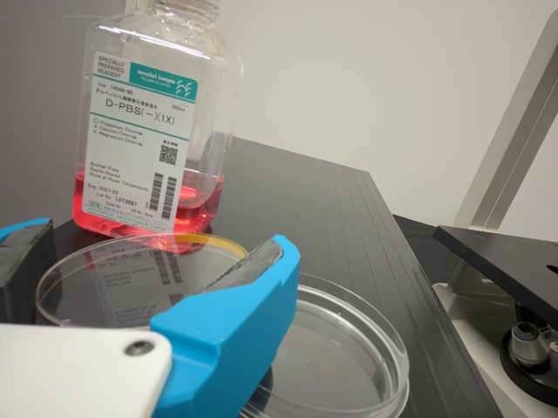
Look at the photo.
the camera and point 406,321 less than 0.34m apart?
yes
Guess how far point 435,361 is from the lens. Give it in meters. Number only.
0.186
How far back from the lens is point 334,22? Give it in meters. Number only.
0.675
